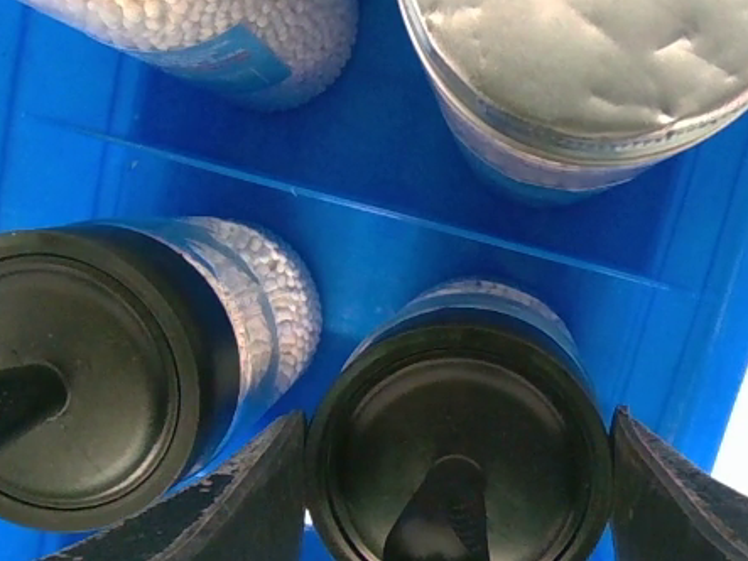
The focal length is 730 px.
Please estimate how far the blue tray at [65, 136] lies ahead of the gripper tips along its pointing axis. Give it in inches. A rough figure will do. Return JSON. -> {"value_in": 4}
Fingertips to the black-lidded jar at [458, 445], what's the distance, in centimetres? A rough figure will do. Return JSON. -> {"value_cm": 1}
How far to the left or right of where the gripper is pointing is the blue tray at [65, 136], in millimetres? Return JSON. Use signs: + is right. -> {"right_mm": -110}
